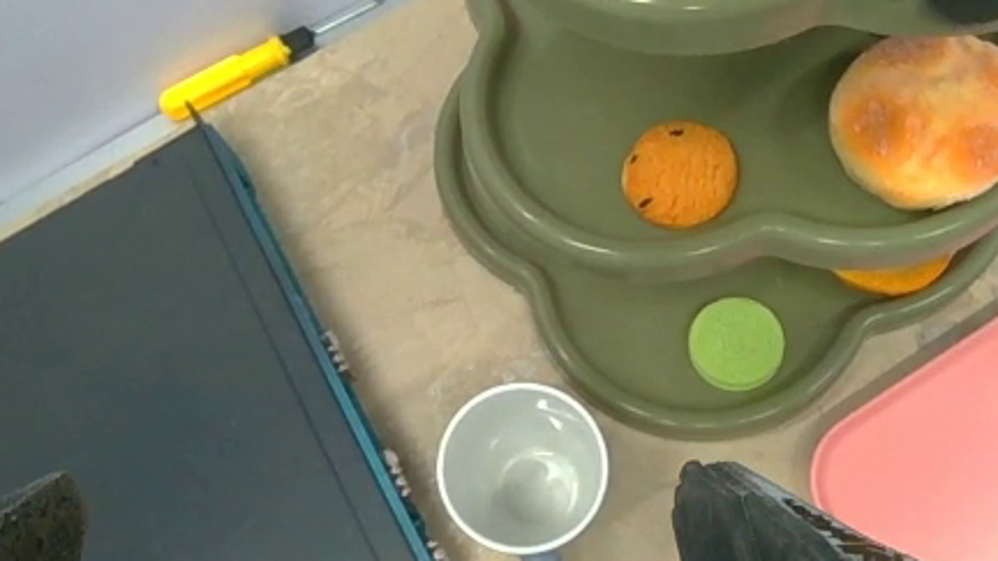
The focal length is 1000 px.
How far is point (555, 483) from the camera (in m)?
0.406
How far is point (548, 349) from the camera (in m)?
0.489
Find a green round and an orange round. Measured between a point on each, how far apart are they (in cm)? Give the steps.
Green round: at (735, 326), depth ≈ 47.4 cm
Orange round: at (680, 169), depth ≈ 36.1 cm
Offset across the image ≈ 7.8 cm
Depth offset = 47.4 - 36.1 = 11.3 cm
Straight-line distance = √(offset across the image² + depth offset²) = √(7.8² + 11.3²) = 13.7 cm
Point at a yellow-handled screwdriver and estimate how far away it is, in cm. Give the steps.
Position in the image: (250, 65)
Edges: (162, 112), (372, 0)
Apparent size = √((372 - 162)² + (112 - 0)²) = 238 px
Actual size ≈ 14.2 cm
Distance = focal length × actual size / apparent size = 1000 × 14.2 / 238 = 59.7 cm
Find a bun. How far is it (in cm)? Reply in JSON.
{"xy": [932, 111], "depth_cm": 32.6}
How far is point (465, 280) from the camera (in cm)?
51.8
